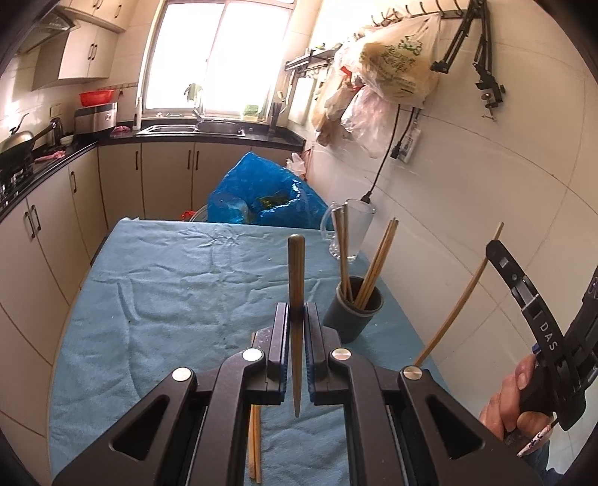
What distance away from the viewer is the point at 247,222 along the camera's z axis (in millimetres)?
828

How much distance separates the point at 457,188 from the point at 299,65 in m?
1.37

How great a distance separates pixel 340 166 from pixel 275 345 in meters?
1.02

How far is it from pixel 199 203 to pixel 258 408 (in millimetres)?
1466

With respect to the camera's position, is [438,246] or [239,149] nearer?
[438,246]

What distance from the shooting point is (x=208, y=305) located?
0.39 meters

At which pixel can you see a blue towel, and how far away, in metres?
[168,292], 0.379 metres

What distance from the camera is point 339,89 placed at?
0.81m

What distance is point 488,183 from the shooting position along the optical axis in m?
0.37

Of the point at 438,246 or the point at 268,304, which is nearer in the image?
the point at 268,304

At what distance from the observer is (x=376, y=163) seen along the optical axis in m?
0.76

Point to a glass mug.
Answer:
(351,234)

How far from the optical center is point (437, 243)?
1.737ft

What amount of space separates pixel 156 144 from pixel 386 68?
1327 mm

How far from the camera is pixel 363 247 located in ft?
2.76

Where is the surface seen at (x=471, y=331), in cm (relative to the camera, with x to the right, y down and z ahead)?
(41.4, 19.2, 40.5)

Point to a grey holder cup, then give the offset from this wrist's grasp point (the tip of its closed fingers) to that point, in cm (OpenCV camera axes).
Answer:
(353, 312), offset (8.8, 6.1, 20.8)

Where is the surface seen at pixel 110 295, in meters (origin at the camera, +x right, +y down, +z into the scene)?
(-0.353, 0.084, 0.321)

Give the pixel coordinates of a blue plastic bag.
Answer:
[262, 198]

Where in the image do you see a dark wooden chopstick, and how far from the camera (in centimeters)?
[296, 277], 10.9 centimeters

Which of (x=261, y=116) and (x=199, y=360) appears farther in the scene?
(x=261, y=116)

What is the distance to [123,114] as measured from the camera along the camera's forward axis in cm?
123.0
